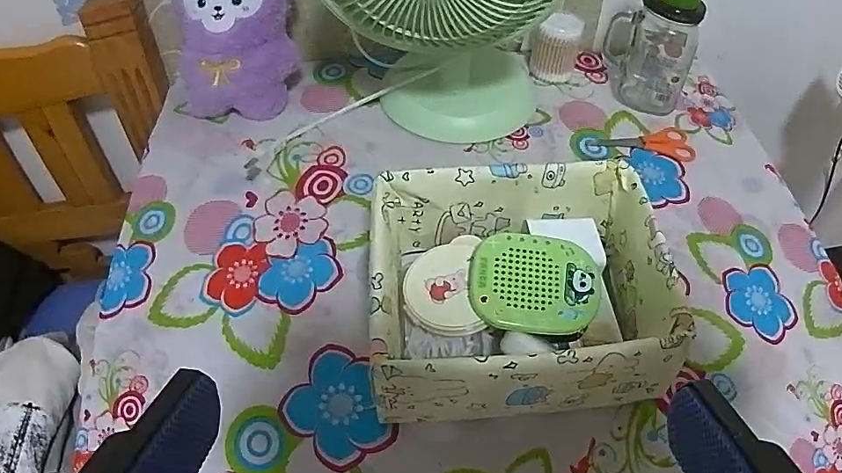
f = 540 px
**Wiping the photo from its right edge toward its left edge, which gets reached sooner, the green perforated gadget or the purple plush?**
The green perforated gadget.

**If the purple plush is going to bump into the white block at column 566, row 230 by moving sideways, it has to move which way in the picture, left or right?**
Right.

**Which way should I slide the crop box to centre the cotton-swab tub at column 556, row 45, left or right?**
Right.

